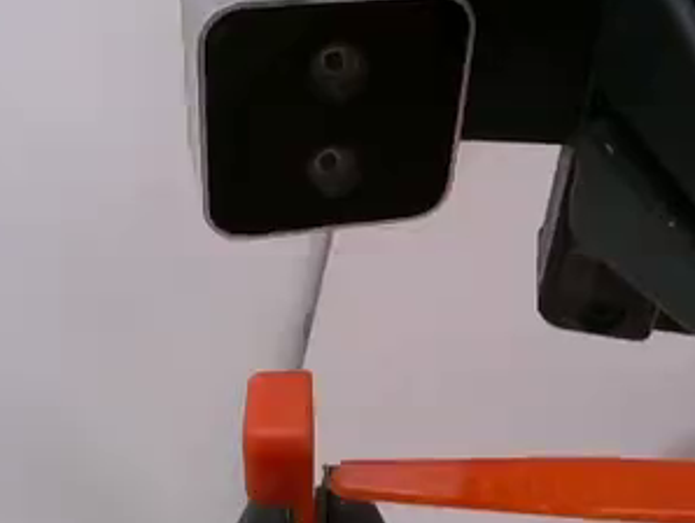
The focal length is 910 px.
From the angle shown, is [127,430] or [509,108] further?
[127,430]

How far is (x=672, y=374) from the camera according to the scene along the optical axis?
57.1 centimetres

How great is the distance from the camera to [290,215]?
0.150 metres

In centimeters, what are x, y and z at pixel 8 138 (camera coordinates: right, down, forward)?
(-21.2, -7.6, 55.4)

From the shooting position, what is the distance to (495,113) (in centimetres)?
16.5

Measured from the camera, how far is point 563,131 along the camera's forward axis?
0.167 m

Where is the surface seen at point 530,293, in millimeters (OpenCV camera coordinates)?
(139, 23, 709)

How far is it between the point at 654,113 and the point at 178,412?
0.532 metres

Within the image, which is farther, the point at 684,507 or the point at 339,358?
the point at 339,358

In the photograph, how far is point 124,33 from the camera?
713 mm

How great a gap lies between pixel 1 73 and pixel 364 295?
379 mm

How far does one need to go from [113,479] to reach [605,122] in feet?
1.512

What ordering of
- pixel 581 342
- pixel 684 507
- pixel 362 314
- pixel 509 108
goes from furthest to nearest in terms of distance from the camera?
pixel 362 314 > pixel 581 342 > pixel 509 108 > pixel 684 507

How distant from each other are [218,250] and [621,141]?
0.613m

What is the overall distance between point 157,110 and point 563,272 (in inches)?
23.70

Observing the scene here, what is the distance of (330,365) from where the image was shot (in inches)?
29.84

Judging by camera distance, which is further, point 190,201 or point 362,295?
point 362,295

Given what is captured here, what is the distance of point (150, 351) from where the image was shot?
610 millimetres

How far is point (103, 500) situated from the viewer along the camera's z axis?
523 millimetres

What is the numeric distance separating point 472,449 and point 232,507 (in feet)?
0.552

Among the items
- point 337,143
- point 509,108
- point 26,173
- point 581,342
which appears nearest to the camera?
point 337,143

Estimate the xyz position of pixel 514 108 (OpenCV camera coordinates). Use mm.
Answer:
(30, -28, 165)

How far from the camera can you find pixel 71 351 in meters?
0.541
